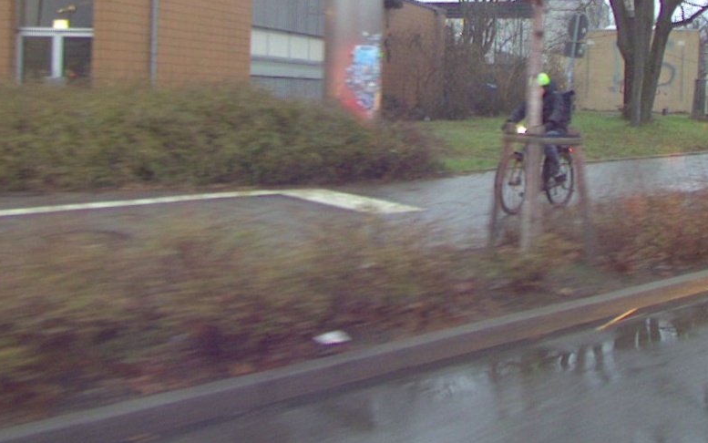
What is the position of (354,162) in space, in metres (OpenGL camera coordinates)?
(0.01, 0.84, -13.40)

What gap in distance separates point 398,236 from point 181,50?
15.3 metres

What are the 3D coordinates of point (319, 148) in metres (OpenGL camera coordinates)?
(-0.50, 1.02, -13.02)

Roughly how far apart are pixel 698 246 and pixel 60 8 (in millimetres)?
17080

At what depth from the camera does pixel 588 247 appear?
820cm

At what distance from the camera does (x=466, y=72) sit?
3562cm

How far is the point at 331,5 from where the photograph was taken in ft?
46.6

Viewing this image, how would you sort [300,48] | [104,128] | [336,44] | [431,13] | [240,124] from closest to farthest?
[104,128]
[240,124]
[336,44]
[300,48]
[431,13]

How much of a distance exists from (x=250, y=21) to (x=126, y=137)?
13.2 metres

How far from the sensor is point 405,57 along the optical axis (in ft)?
119

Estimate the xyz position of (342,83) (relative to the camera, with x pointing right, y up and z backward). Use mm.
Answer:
(-194, 2107, -14224)

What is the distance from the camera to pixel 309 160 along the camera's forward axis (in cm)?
1272

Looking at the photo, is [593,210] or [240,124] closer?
[593,210]

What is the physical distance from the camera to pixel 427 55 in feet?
114

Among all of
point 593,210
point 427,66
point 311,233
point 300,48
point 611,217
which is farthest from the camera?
point 427,66

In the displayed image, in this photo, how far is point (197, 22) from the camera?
22.0m

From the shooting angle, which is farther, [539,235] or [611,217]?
[611,217]

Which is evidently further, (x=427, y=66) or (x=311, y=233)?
(x=427, y=66)

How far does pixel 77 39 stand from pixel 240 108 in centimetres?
1112

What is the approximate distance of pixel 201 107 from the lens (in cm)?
1255

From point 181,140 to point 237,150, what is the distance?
767mm

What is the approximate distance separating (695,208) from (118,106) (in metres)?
7.41

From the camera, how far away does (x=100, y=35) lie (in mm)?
18932
